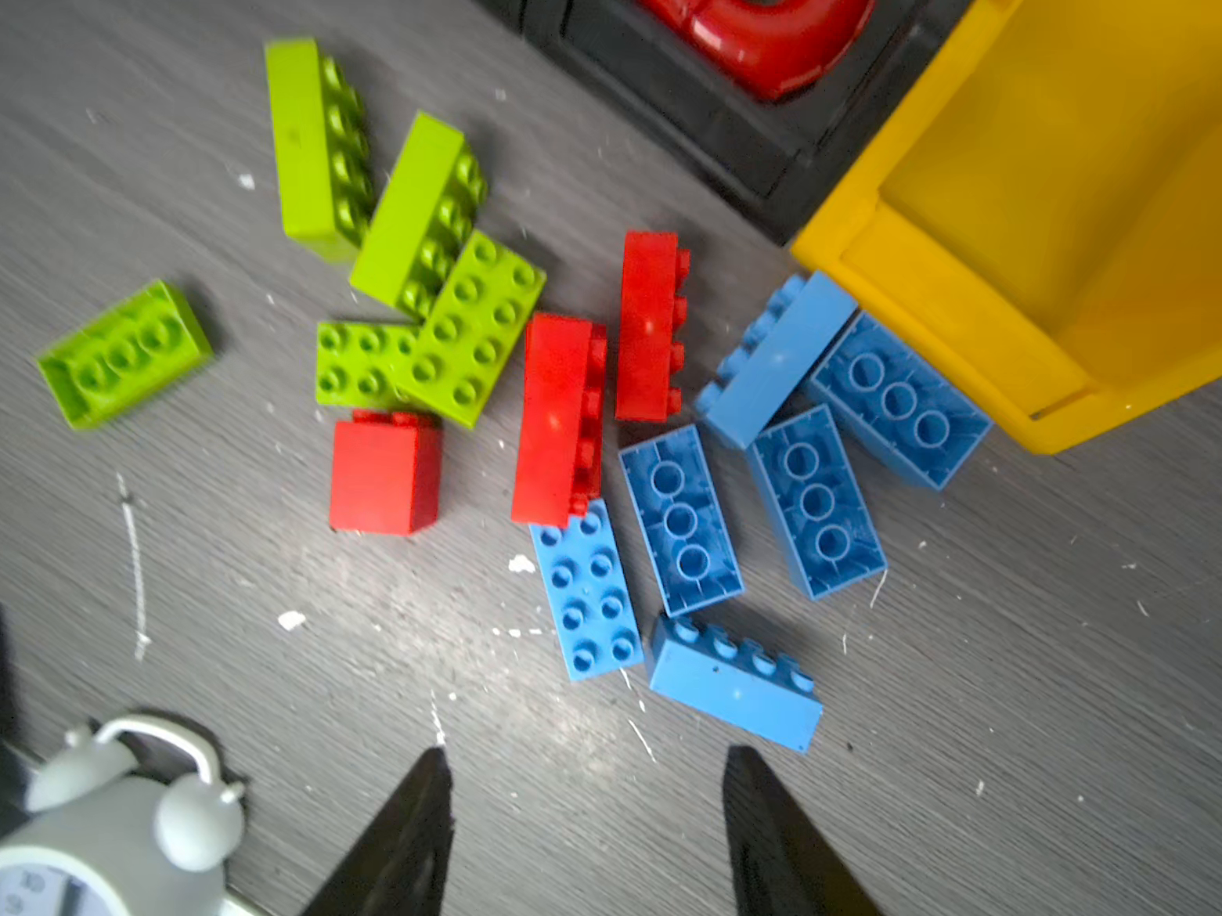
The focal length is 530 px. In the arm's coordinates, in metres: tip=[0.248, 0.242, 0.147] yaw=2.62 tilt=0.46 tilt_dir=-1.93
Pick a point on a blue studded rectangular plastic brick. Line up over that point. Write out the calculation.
Blue studded rectangular plastic brick: at (668, 479)
Going straight down, the gripper lands at: (612, 607)
Offset right in the image ≈ 0.022 m
Offset up in the image ≈ 0.046 m
Image right, in the arm's axes = (cos(yaw), sin(yaw)) = (cos(2.62), sin(2.62)) = (-0.867, 0.498)
Image up, in the arm's axes = (-sin(yaw), cos(yaw)) = (-0.498, -0.867)
Move = offset right * image right + offset up * image up = 0.022 * (-0.867, 0.498) + 0.046 * (-0.498, -0.867) = (-0.042, -0.029) m
New position = tip + move = (0.248, 0.242) + (-0.042, -0.029) = (0.206, 0.213) m
Distance to move = sqrt((-0.042)^2 + (-0.029)^2) = 0.051 m
Lined up to begin with (within 0.02 m)? 0.051 >= 0.02, so no
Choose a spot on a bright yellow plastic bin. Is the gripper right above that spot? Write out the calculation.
Bright yellow plastic bin: at (1097, 218)
Going straight down, the gripper lands at: (612, 607)
Offset right in the image ≈ 0.194 m
Offset up in the image ≈ 0.145 m
Image right, in the arm's axes = (cos(yaw), sin(yaw)) = (cos(2.62), sin(2.62)) = (-0.867, 0.498)
Image up, in the arm's axes = (-sin(yaw), cos(yaw)) = (-0.498, -0.867)
Move = offset right * image right + offset up * image up = 0.194 * (-0.867, 0.498) + 0.145 * (-0.498, -0.867) = (-0.240, -0.029) m
New position = tip + move = (0.248, 0.242) + (-0.240, -0.029) = (0.008, 0.213) m
Distance to move = sqrt((-0.240)^2 + (-0.029)^2) = 0.242 m
Lined up (within 0.02 m)? 0.242 >= 0.02, so no
